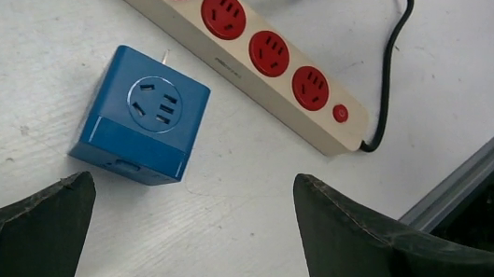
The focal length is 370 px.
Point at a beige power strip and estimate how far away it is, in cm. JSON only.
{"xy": [207, 18], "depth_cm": 25.8}
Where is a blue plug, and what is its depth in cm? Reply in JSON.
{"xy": [148, 109], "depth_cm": 19.7}
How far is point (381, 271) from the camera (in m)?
0.076
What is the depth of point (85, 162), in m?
0.235
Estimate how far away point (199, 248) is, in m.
0.261
